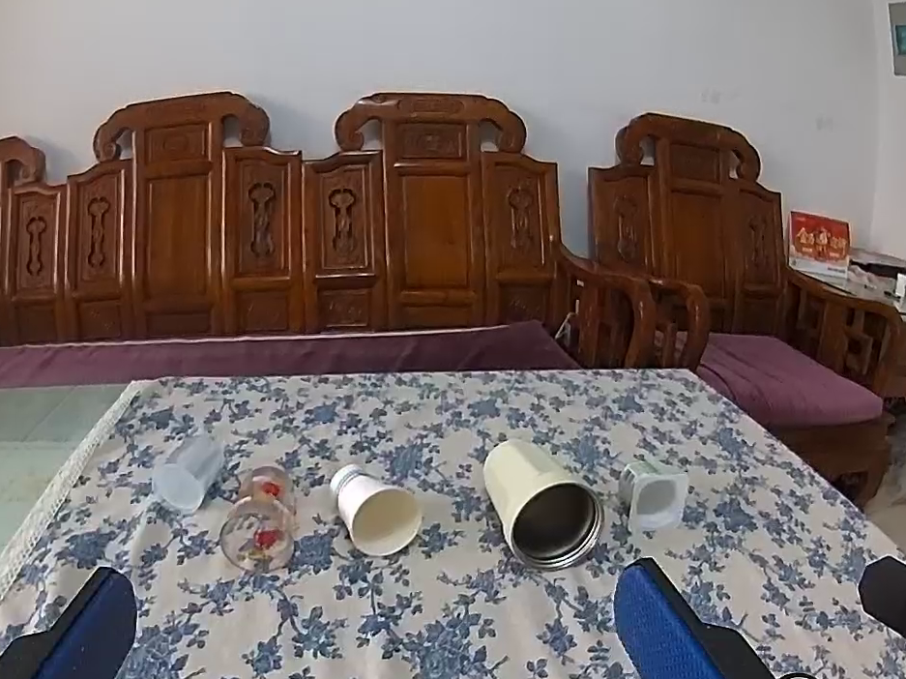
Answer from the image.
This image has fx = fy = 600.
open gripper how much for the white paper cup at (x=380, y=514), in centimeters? 8.4 centimeters
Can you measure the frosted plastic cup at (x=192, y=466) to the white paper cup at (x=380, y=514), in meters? 0.216 meters
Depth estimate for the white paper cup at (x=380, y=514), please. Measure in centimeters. 53.9 centimeters
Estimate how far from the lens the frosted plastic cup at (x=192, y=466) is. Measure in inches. 24.1 inches
